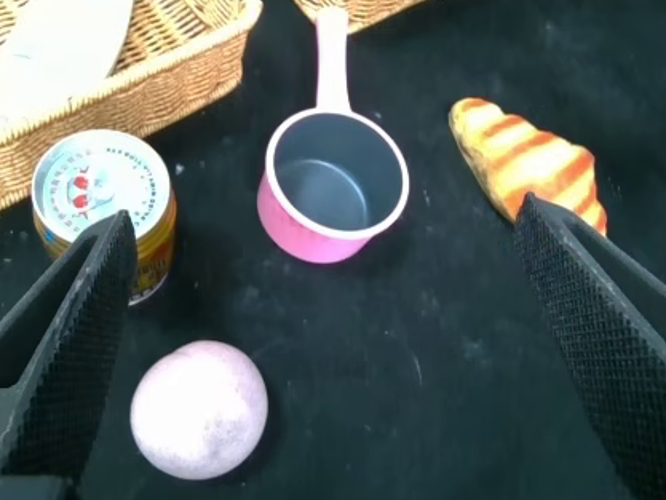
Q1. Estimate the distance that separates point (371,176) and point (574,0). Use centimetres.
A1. roughly 34.6 cm

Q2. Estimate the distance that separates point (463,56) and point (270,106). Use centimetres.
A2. roughly 18.8 cm

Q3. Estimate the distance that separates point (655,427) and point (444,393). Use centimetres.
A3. roughly 25.8 cm

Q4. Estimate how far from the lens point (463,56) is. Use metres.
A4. roughly 0.454 m

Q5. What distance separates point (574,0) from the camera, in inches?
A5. roughly 20.8 in

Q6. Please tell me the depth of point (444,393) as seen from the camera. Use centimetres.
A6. roughly 33.5 cm

